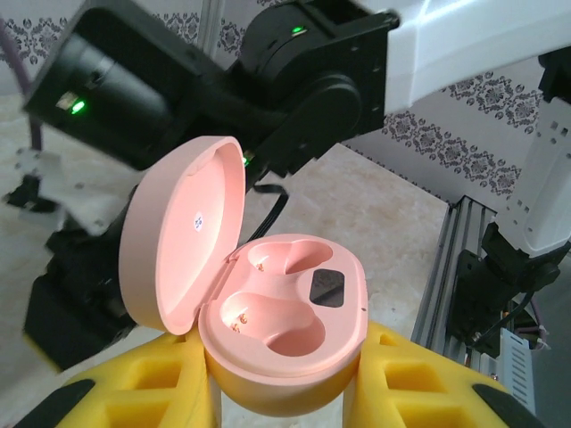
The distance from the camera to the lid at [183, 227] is 89 millimeters.
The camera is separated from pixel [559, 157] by 315 millimeters.
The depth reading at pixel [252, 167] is 196 millimeters.
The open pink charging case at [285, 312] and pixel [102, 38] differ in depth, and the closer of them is the open pink charging case at [285, 312].
